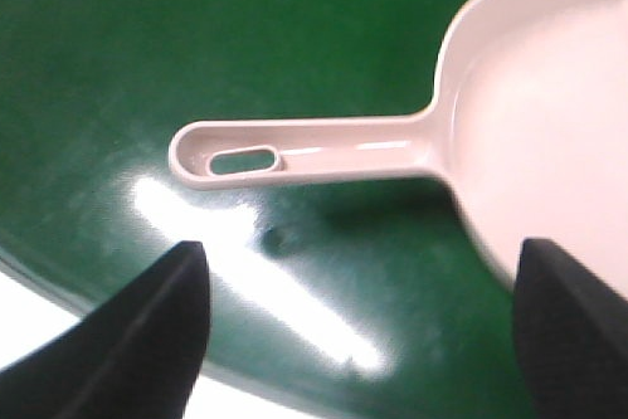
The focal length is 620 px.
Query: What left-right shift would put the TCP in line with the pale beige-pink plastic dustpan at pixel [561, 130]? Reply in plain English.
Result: I need to move sideways to line up with the pale beige-pink plastic dustpan at pixel [561, 130], and the move is 12.0cm to the right.
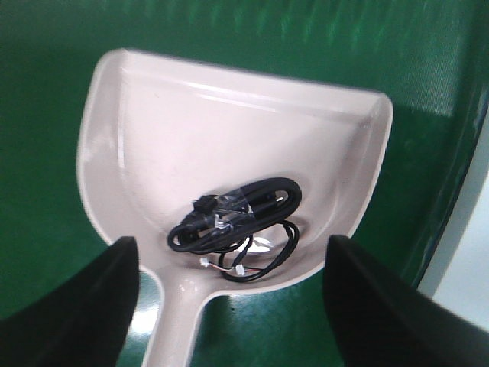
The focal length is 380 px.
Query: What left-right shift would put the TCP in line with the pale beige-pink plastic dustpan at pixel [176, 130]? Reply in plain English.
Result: I need to move sideways to line up with the pale beige-pink plastic dustpan at pixel [176, 130], and the move is 4.8cm to the left.
